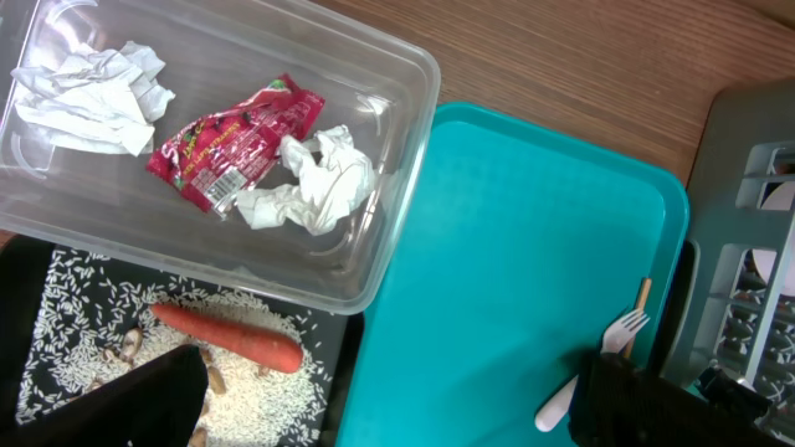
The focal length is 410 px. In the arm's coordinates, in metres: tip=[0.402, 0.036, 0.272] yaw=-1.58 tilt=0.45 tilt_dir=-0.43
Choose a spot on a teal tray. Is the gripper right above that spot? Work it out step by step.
Teal tray: at (548, 219)
Going straight down, the gripper lands at: (339, 246)
Gap right in the image: about 0.206 m
Gap up in the image: about 0.026 m
Image right, in the arm's axes = (cos(yaw), sin(yaw)) = (cos(-1.58), sin(-1.58)) = (-0.009, -1.000)
Image up, in the arm's axes = (-sin(yaw), cos(yaw)) = (1.000, -0.009)
Move = gap right * image right + gap up * image up = 0.206 * (-0.009, -1.000) + 0.026 * (1.000, -0.009) = (0.024, -0.206) m
New position = tip + move = (0.402, 0.036) + (0.024, -0.206) = (0.426, -0.170) m
Length of the move = sqrt(0.024^2 + (-0.206)^2) = 0.207 m
Lined up (within 0.02 m)? 0.207 >= 0.02, so no
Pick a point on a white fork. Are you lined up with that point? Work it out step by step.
White fork: at (622, 330)
Going straight down, the gripper lands at: (339, 246)
Gap right in the image: about 0.294 m
Gap up in the image: about -0.090 m
Image right, in the arm's axes = (cos(yaw), sin(yaw)) = (cos(-1.58), sin(-1.58)) = (-0.009, -1.000)
Image up, in the arm's axes = (-sin(yaw), cos(yaw)) = (1.000, -0.009)
Move = gap right * image right + gap up * image up = 0.294 * (-0.009, -1.000) + (-0.090) * (1.000, -0.009) = (-0.093, -0.293) m
New position = tip + move = (0.402, 0.036) + (-0.093, -0.293) = (0.309, -0.257) m
Length of the move = sqrt((-0.093)^2 + (-0.293)^2) = 0.307 m
Lined up (within 0.02 m)? 0.307 >= 0.02, so no
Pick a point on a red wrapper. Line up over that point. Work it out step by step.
Red wrapper: at (216, 157)
Going straight down, the gripper lands at: (339, 246)
Gap right in the image: about -0.098 m
Gap up in the image: about 0.075 m
Image right, in the arm's axes = (cos(yaw), sin(yaw)) = (cos(-1.58), sin(-1.58)) = (-0.009, -1.000)
Image up, in the arm's axes = (-sin(yaw), cos(yaw)) = (1.000, -0.009)
Move = gap right * image right + gap up * image up = -0.098 * (-0.009, -1.000) + 0.075 * (1.000, -0.009) = (0.076, 0.097) m
New position = tip + move = (0.402, 0.036) + (0.076, 0.097) = (0.478, 0.133) m
Length of the move = sqrt(0.076^2 + 0.097^2) = 0.123 m
Already lined up (within 0.02 m)? 0.123 >= 0.02, so no
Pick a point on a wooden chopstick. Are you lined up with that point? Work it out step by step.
Wooden chopstick: at (647, 279)
Going straight down, the gripper lands at: (339, 246)
Gap right in the image: about 0.320 m
Gap up in the image: about -0.038 m
Image right, in the arm's axes = (cos(yaw), sin(yaw)) = (cos(-1.58), sin(-1.58)) = (-0.009, -1.000)
Image up, in the arm's axes = (-sin(yaw), cos(yaw)) = (1.000, -0.009)
Move = gap right * image right + gap up * image up = 0.320 * (-0.009, -1.000) + (-0.038) * (1.000, -0.009) = (-0.041, -0.320) m
New position = tip + move = (0.402, 0.036) + (-0.041, -0.320) = (0.361, -0.284) m
Length of the move = sqrt((-0.041)^2 + (-0.320)^2) = 0.323 m
Lined up (within 0.02 m)? 0.323 >= 0.02, so no
